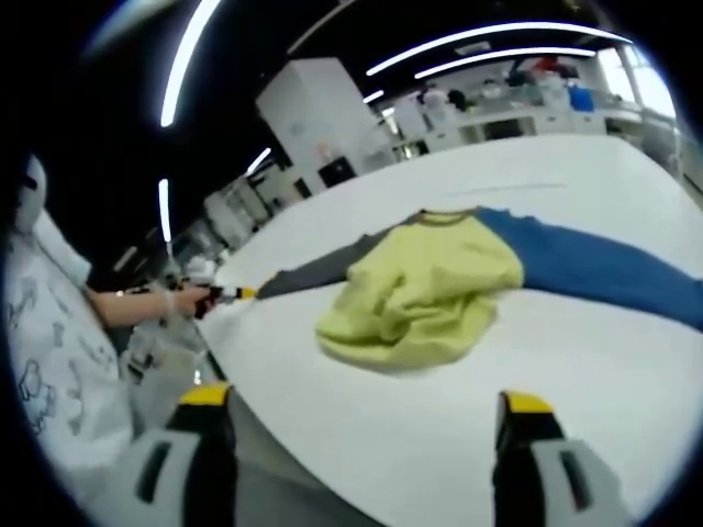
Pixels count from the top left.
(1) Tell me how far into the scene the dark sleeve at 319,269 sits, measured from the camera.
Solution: 51.2 cm
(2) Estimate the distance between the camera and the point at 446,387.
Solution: 18.6 cm
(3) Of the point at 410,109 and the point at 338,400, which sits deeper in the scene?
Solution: the point at 410,109
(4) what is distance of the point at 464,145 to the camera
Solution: 188.8 cm
